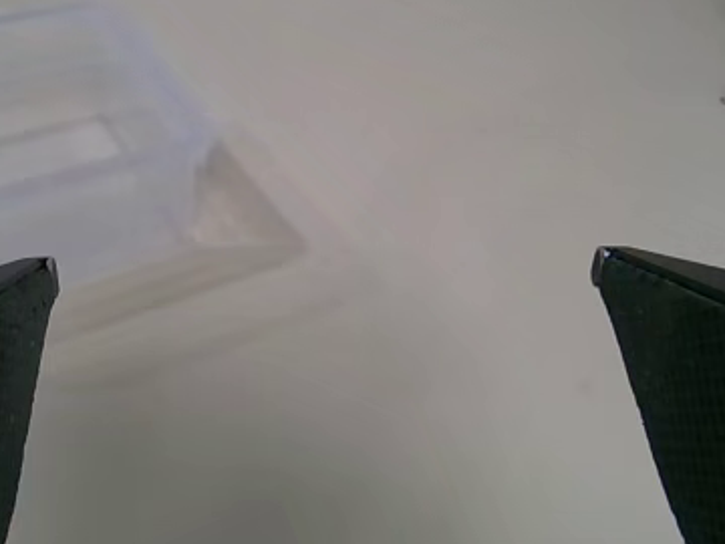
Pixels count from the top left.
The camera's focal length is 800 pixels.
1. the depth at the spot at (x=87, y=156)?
approximately 295mm
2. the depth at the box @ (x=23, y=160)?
approximately 288mm
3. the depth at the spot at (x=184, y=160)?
approximately 298mm
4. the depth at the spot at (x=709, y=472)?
approximately 84mm
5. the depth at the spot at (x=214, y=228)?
approximately 276mm
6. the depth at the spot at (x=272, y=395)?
approximately 229mm
